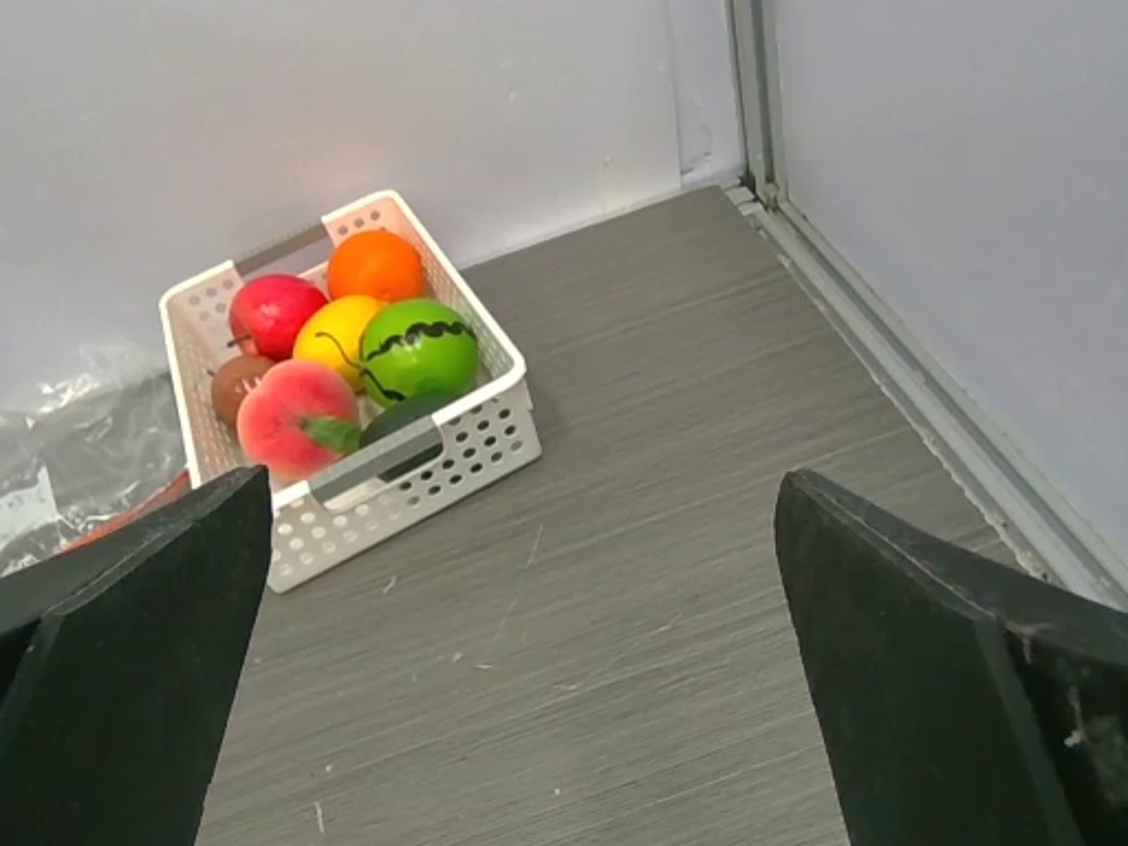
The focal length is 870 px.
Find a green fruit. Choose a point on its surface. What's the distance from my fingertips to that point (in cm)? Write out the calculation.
Where the fingertips would meet: pixel (519, 488), depth ≈ 14.9 cm
Green fruit: pixel (419, 342), depth ≈ 57.3 cm
Forward = object depth − fingertip depth = 57.3 − 14.9 = 42.4 cm
Right of the fingertips ≈ -7.2 cm
Down from the fingertips ≈ -4.6 cm
Total distance = √(forward² + right² + down²) = √(42.4² + (-7.2)² + (-4.6)²) = 43.3 cm
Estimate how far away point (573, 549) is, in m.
0.51
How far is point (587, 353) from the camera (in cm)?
63.4
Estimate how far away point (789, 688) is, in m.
0.42
